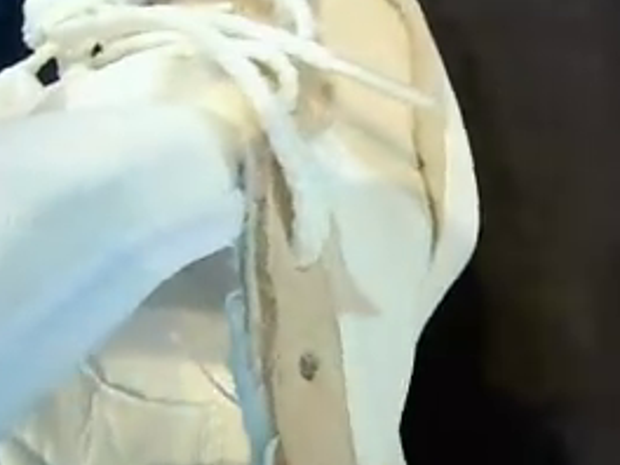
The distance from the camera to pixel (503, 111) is 174 mm.
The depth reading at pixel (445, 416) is 167 mm.
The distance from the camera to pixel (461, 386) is 167 mm.
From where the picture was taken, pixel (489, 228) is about 171 mm away.
